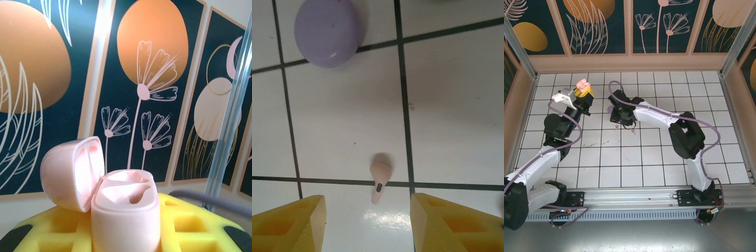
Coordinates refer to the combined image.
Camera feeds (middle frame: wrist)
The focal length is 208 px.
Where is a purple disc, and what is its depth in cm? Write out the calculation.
Pixel: (329, 31)
Opposite edges: (294, 33), (361, 33)
Span in the image = 361 - 294 = 67 px
Physical span: about 4.8 cm
Depth = focal length * physical span / span in the image = 208 * 4.8 / 67 = 14.9 cm
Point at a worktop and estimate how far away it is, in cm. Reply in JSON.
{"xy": [337, 115], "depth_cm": 16.3}
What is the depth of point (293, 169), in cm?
18.6
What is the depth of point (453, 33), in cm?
12.7
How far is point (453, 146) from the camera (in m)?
0.14
